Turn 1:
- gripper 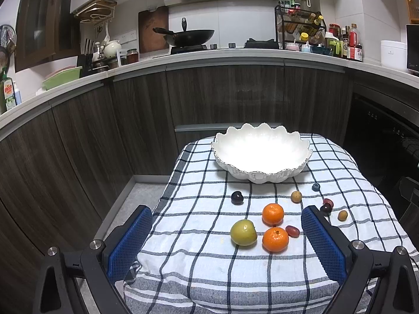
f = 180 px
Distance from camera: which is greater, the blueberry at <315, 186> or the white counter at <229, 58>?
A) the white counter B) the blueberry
A
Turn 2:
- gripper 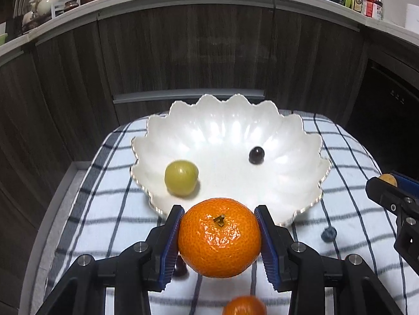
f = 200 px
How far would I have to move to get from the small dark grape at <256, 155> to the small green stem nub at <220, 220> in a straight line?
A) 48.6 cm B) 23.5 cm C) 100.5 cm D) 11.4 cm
B
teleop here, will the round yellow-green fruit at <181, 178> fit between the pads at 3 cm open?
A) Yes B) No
B
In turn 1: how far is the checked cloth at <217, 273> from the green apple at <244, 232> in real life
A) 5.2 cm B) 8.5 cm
B
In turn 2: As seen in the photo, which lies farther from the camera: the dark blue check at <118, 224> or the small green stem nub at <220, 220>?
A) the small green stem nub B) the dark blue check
B
